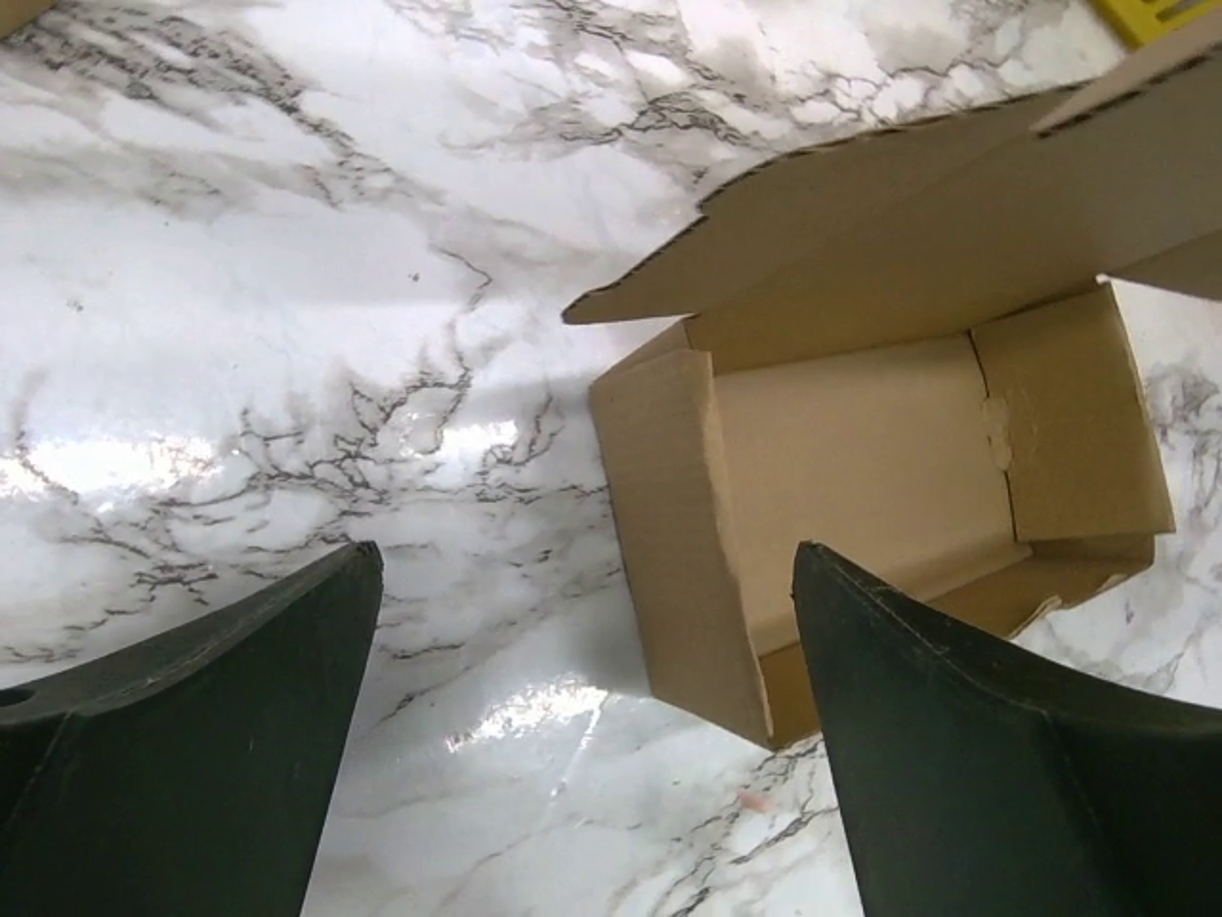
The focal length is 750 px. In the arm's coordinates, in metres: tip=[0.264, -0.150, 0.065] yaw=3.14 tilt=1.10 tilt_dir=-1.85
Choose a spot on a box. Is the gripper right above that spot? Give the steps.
Box: pixel (892, 381)
Spot straight below the gripper: (496, 567)
Error right in the image ~ 0.148 m
Error up in the image ~ 0.068 m
Image right, in the arm's axes = (cos(yaw), sin(yaw)) = (cos(3.14), sin(3.14)) = (-1.000, 0.002)
Image up, in the arm's axes = (-sin(yaw), cos(yaw)) = (-0.002, -1.000)
Move = error right * image right + error up * image up = 0.148 * (-1.000, 0.002) + 0.068 * (-0.002, -1.000) = (-0.148, -0.068) m
New position = tip + move = (0.264, -0.150) + (-0.148, -0.068) = (0.116, -0.218) m
Length of the move = sqrt((-0.148)**2 + (-0.068)**2) = 0.163 m
Lined up (within 0.02 m)? 0.163 >= 0.02, so no
